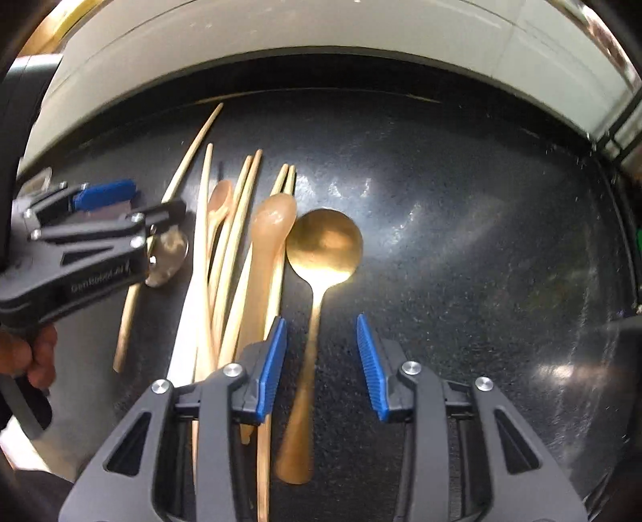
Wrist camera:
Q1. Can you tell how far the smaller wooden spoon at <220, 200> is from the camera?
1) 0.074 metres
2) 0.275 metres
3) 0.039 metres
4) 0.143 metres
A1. 4) 0.143 metres

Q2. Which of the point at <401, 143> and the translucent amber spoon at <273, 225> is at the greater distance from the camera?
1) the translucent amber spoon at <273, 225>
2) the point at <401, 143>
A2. 2) the point at <401, 143>

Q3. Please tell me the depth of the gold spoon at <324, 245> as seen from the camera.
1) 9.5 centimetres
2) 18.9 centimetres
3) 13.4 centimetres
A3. 3) 13.4 centimetres

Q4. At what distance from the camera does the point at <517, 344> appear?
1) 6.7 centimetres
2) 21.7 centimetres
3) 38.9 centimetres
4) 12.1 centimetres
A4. 4) 12.1 centimetres

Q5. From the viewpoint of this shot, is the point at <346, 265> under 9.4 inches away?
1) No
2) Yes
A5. 2) Yes

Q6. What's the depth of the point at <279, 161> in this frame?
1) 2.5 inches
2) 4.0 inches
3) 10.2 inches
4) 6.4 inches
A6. 4) 6.4 inches

